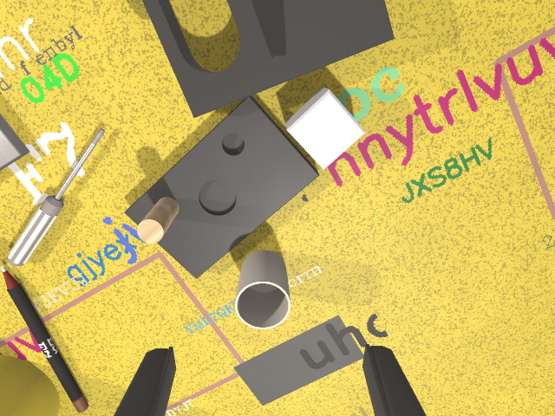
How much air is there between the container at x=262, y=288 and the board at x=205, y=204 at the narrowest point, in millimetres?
14mm
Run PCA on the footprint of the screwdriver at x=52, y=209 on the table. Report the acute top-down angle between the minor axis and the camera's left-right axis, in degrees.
42°
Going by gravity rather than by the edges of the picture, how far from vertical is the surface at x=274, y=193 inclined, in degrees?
90°
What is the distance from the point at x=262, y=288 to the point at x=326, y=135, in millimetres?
116mm
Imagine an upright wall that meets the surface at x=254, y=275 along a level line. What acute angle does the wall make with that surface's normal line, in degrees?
89°
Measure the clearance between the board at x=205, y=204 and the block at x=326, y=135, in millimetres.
4mm
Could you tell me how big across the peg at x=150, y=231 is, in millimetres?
14mm
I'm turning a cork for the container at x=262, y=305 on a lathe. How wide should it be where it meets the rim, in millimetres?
30mm
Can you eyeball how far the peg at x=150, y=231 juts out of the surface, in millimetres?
38mm
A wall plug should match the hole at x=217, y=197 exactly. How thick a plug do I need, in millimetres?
23mm
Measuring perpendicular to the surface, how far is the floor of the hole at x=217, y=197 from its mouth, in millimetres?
3mm
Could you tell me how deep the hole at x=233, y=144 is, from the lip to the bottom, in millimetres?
5mm
